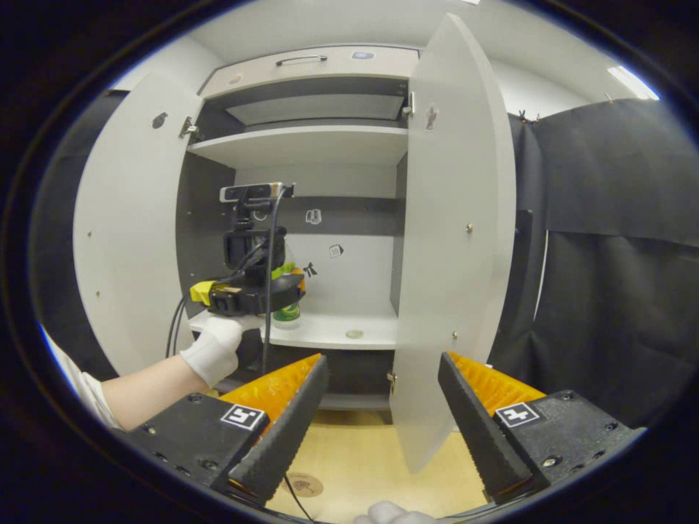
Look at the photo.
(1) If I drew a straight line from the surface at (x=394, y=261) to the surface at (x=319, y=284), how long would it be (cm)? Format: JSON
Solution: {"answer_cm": 22.5}
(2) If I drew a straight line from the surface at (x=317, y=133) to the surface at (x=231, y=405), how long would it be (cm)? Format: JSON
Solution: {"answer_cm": 46.5}
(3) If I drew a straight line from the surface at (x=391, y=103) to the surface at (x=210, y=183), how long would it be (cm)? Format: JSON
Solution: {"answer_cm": 50.3}
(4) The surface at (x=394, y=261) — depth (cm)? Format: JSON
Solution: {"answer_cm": 61.7}
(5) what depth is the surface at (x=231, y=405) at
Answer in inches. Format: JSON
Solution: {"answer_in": 2.8}
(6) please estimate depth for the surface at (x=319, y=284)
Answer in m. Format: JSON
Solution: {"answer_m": 0.664}
